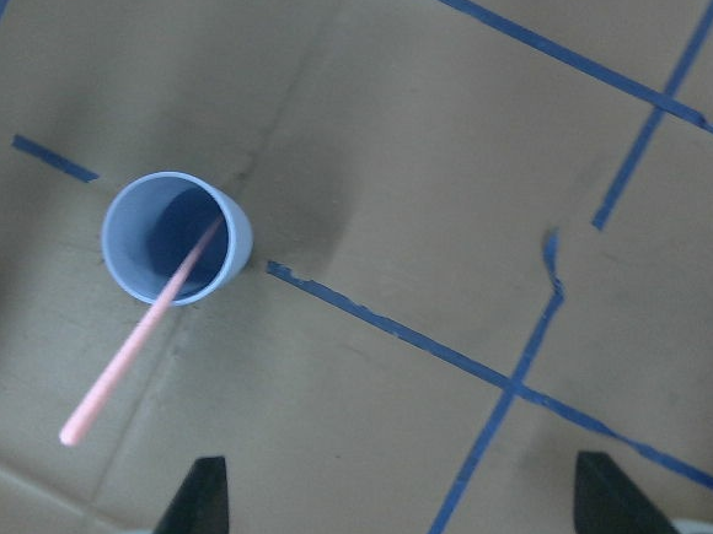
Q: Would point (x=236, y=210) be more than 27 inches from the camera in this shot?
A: no
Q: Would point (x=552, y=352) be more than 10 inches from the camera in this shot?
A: yes
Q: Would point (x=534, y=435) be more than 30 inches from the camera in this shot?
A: no
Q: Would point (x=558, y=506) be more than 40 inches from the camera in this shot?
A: no
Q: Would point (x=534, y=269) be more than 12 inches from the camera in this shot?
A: yes
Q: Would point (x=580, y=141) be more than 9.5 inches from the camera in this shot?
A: yes
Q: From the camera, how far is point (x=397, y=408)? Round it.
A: I'd estimate 17 inches.
